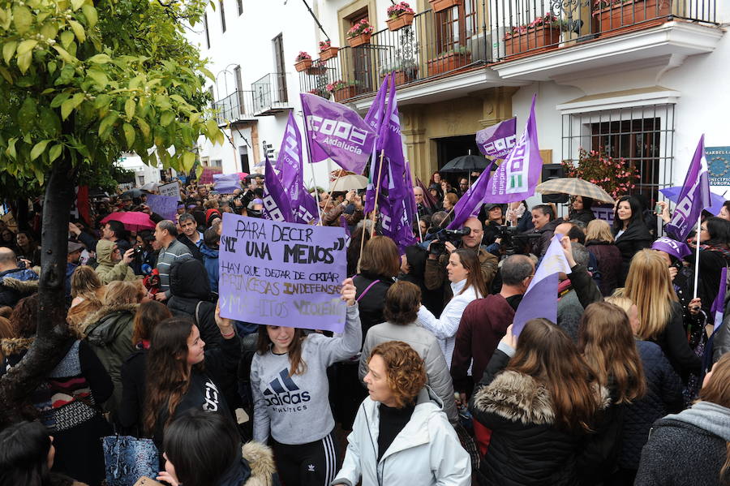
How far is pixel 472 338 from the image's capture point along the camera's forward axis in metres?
3.51

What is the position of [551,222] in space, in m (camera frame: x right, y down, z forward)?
(2.11, -0.23, 5.98)

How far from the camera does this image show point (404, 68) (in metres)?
11.9

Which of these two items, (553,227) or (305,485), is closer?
(305,485)

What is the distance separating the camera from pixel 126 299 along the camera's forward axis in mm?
3668

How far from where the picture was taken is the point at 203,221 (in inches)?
333

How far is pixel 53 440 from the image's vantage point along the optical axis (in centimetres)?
293

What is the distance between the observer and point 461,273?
3.99 metres

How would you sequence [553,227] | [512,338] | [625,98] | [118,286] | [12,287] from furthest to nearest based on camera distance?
1. [625,98]
2. [553,227]
3. [12,287]
4. [118,286]
5. [512,338]

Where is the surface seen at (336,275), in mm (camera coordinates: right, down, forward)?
(-167, 188, 3049)

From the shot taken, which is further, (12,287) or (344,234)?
(12,287)

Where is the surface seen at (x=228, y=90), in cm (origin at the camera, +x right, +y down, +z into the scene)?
(-670, -748, 2584)

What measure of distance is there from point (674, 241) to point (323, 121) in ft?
11.3

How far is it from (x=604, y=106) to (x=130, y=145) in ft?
25.6

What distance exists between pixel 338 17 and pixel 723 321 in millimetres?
13747

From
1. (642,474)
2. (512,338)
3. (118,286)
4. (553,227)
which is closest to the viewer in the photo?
(642,474)

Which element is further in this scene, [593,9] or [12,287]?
[593,9]

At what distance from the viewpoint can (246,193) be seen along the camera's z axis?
12.0 metres

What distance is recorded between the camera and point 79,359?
3.00 metres

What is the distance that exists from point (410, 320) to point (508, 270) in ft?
2.70

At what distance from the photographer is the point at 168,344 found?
2.64m

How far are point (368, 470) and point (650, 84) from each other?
7.52m

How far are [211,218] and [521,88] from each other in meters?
6.10
